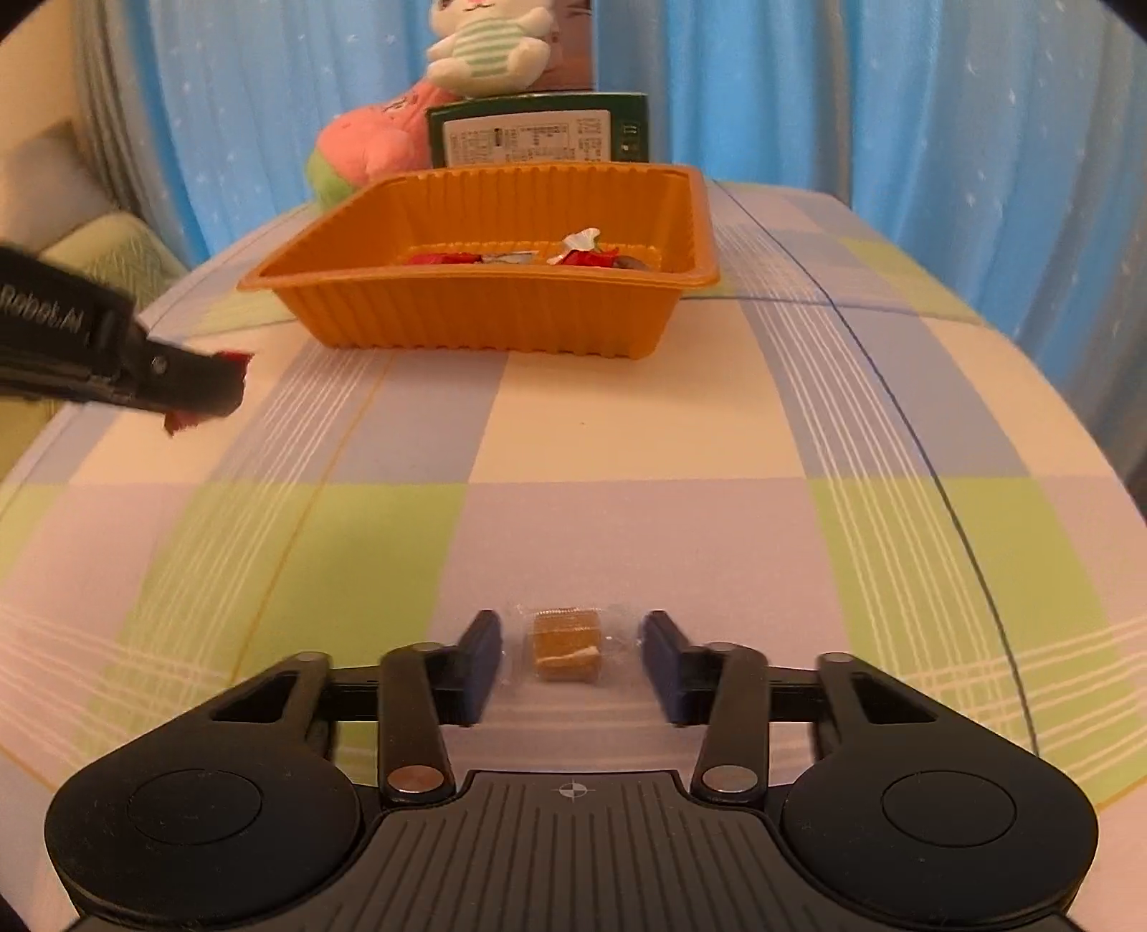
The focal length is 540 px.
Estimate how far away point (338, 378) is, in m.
0.289
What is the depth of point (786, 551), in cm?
19.3
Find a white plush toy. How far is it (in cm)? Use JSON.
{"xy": [492, 49], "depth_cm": 36.4}
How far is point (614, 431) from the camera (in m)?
0.244
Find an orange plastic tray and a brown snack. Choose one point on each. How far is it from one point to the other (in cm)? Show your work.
Orange plastic tray: pixel (340, 276), depth ≈ 24.4 cm
Brown snack: pixel (567, 639), depth ≈ 15.7 cm
Difference in the image plane ≈ 19.6 cm
Depth difference = 24.4 - 15.7 = 8.7 cm
Straight-line distance = √(difference in the image plane² + depth difference²) = √(19.6² + 8.7²) = 21.4 cm
